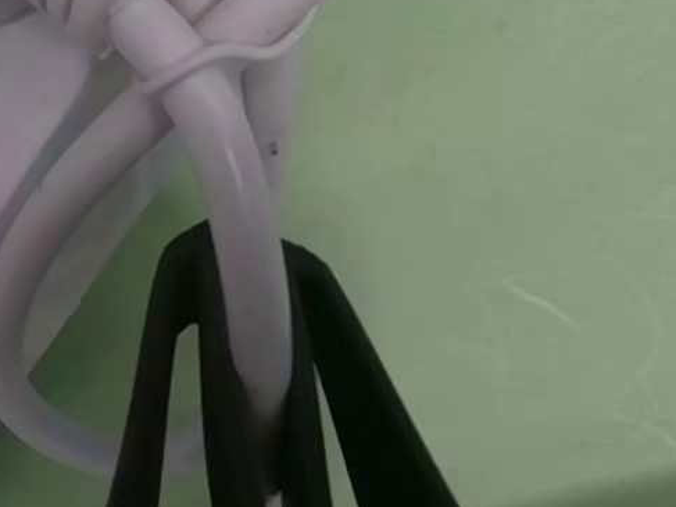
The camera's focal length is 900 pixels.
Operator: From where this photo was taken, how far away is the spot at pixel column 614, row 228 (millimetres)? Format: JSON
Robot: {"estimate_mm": 166}
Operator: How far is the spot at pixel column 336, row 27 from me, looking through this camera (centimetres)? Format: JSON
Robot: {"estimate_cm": 15.9}
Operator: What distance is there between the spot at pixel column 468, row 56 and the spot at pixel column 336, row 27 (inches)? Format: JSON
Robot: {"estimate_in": 0.9}
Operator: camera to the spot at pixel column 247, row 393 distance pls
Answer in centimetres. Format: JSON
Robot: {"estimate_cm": 13.8}
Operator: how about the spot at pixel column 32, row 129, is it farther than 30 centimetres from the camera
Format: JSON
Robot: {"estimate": false}
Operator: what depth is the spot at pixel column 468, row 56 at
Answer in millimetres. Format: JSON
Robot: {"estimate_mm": 161}
